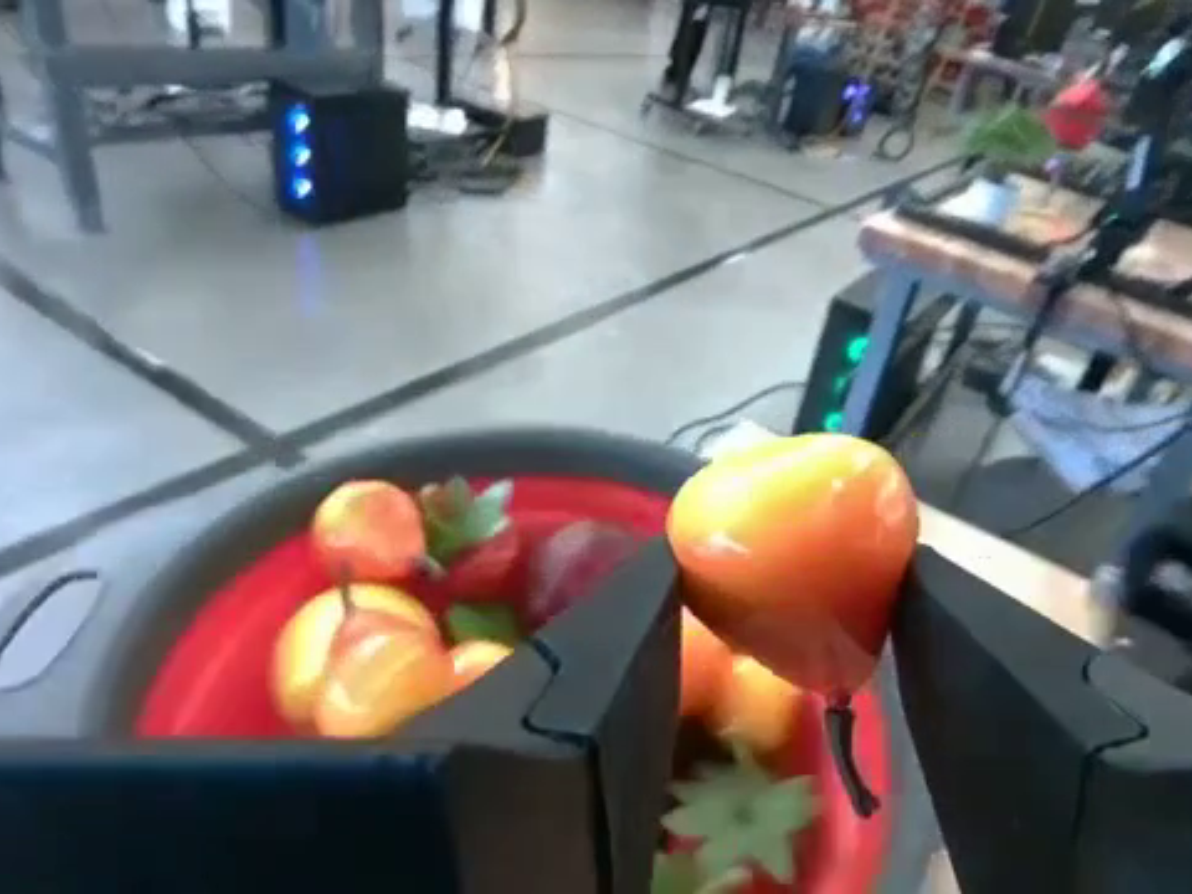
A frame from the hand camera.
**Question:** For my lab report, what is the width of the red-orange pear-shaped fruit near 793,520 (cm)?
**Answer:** ~2.8 cm

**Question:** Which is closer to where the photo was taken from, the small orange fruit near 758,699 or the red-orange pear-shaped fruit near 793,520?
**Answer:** the red-orange pear-shaped fruit

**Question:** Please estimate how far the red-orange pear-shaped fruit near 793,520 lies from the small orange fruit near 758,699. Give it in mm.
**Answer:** ~149 mm

